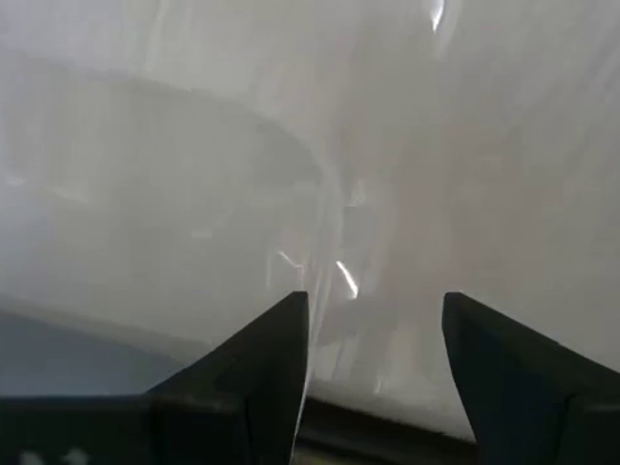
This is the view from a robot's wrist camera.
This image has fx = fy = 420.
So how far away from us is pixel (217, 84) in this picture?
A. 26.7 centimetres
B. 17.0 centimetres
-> B. 17.0 centimetres
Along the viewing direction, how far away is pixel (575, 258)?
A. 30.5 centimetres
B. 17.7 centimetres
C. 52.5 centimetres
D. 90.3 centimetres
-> B. 17.7 centimetres
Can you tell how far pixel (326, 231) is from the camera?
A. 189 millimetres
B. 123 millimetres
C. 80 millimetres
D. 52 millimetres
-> A. 189 millimetres
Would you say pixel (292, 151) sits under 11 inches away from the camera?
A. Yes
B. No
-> A. Yes
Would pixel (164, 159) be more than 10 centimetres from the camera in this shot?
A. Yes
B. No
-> A. Yes
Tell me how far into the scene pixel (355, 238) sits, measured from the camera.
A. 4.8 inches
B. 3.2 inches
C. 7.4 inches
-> C. 7.4 inches
